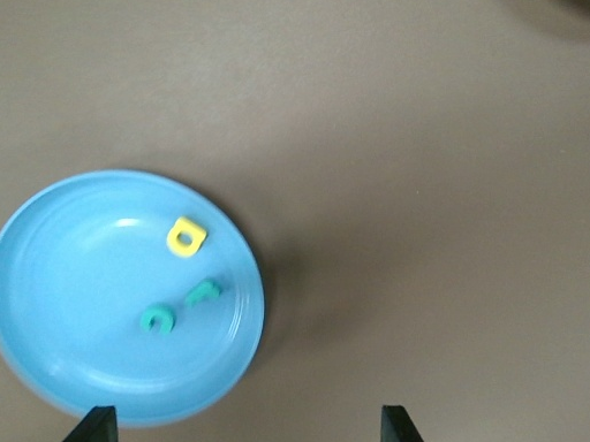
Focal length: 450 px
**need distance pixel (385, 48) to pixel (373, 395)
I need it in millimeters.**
274 mm

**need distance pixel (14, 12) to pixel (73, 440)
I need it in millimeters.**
290 mm

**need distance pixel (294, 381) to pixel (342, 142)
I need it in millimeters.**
197 mm

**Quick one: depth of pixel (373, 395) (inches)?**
14.8 in

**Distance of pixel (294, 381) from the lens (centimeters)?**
36.5 cm

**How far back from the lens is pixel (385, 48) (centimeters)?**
32.0 cm

